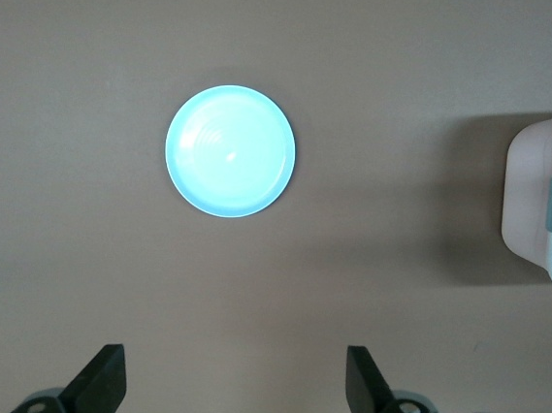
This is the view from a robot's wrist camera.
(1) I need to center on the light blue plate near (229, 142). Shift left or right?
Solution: left
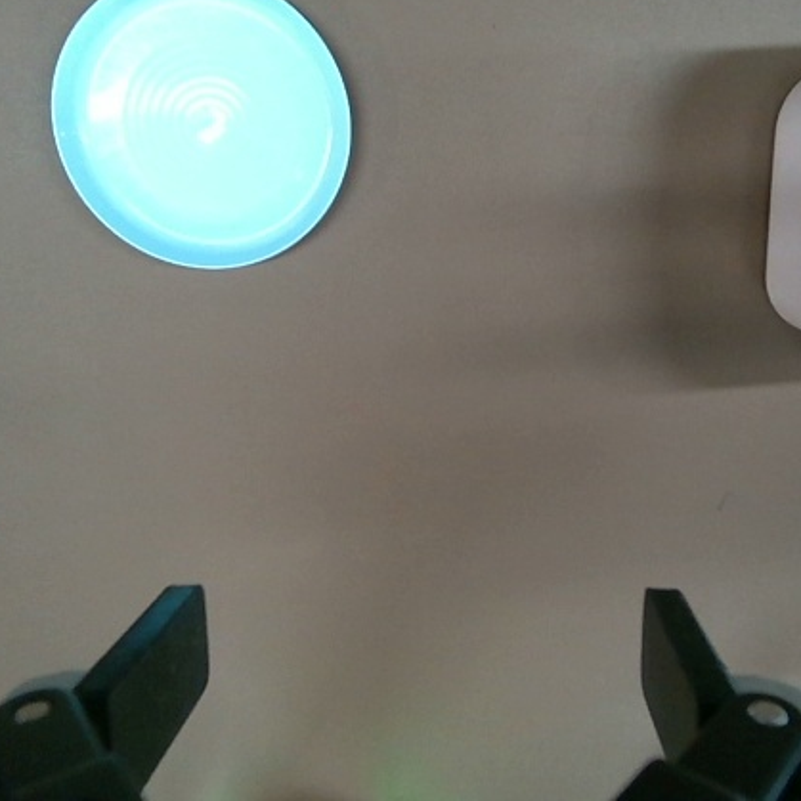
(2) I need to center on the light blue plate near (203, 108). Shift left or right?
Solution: left
